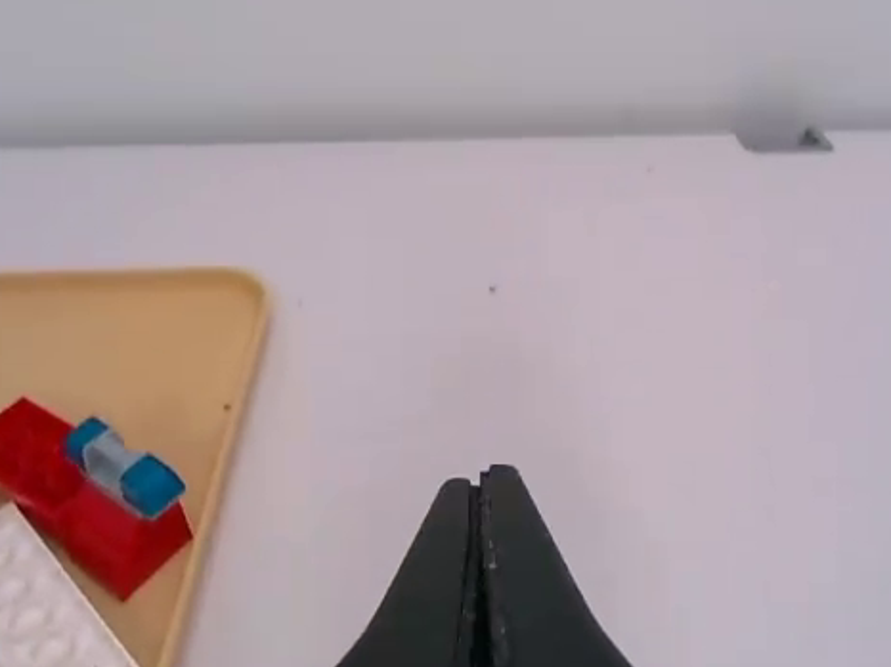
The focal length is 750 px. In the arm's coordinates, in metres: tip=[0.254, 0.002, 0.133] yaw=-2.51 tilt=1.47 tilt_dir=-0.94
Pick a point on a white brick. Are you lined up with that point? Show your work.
White brick: at (33, 602)
Going straight down, the gripper lands: below the picture
Error right in the picture ≈ -0.150 m
Error up in the picture ≈ 0.083 m
Picture right, in the arm's axes = (cos(yaw), sin(yaw)) = (cos(-2.51), sin(-2.51)) = (-0.807, -0.590)
Picture up, in the arm's axes = (-sin(yaw), cos(yaw)) = (0.590, -0.807)
Move = error right * picture right + error up * picture up = -0.150 * (-0.807, -0.590) + 0.083 * (0.590, -0.807) = (0.170, 0.022) m
New position = tip + move = (0.254, 0.002) + (0.170, 0.022) = (0.424, 0.024) m
Length of the move = sqrt(0.170^2 + 0.022^2) = 0.171 m
Lined up (within 0.02 m)? 0.171 >= 0.02, so no
